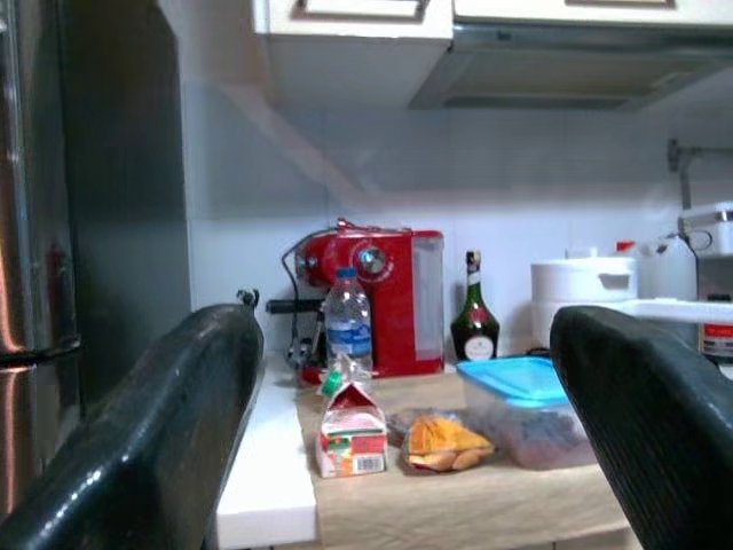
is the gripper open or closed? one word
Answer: Open
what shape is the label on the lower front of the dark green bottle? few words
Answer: round, like a disc
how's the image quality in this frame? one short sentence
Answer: The image is somewhat soft and grainy, with fairly dim lighting.
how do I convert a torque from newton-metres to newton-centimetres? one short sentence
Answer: Multiply the newton-metre value by 100.
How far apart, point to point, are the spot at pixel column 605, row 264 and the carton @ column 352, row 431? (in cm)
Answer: About 58.6 centimeters.
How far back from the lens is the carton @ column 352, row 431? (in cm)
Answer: About 46.8 centimeters.
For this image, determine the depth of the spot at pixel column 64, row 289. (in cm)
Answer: About 40.7 centimeters.
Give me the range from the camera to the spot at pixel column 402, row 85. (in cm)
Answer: About 87.7 centimeters.
